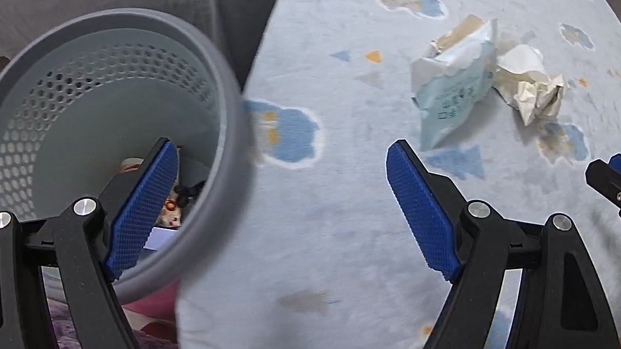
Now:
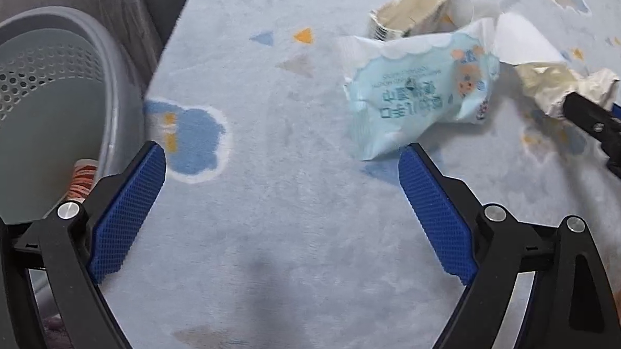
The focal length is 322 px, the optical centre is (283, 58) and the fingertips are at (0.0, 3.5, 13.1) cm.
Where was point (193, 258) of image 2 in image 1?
[298, 230]
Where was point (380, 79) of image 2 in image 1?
[441, 92]
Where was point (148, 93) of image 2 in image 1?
[246, 95]
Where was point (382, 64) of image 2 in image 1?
[443, 80]
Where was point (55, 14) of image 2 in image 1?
[147, 16]
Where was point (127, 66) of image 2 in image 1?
[230, 69]
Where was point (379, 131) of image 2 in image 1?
[438, 130]
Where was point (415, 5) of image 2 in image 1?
[462, 37]
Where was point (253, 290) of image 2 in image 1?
[347, 255]
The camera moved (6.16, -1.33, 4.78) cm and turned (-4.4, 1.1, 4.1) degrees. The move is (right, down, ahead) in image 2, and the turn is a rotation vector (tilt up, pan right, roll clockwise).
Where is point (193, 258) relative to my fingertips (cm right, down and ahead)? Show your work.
In image 1: (298, 230)
Lens distortion: too large to triangulate
Depth ~ 14.5 cm
Right of the camera ~ -4.8 cm
Down from the camera ~ 10.8 cm
From the fingertips = (right, down, depth) - fingertips = (-4.8, 10.8, 14.5) - (0.0, 3.5, 13.1) = (-4.8, 7.3, 1.4) cm
Between the fingers? no
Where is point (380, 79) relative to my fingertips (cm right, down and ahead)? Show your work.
In image 1: (441, 92)
Lens distortion: too large to triangulate
Depth ~ 16.6 cm
Right of the camera ~ 5.2 cm
Down from the camera ~ 1.1 cm
From the fingertips = (right, down, depth) - fingertips = (5.2, 1.1, 16.6) - (0.0, 3.5, 13.1) = (5.2, -2.4, 3.5) cm
Between the fingers? no
